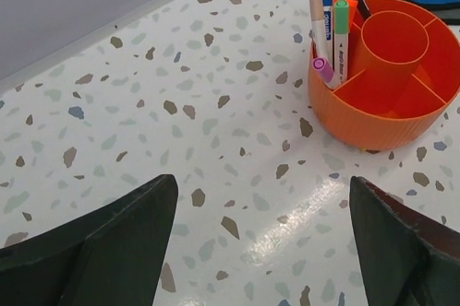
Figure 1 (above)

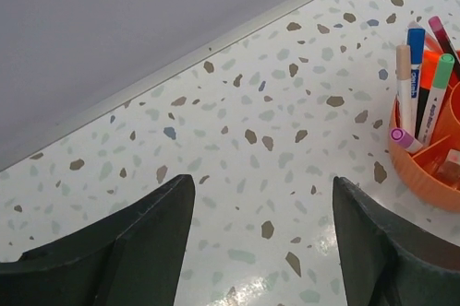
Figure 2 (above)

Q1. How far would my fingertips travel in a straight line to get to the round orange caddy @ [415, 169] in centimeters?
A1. 21.3

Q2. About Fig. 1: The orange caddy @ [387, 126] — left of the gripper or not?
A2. nope

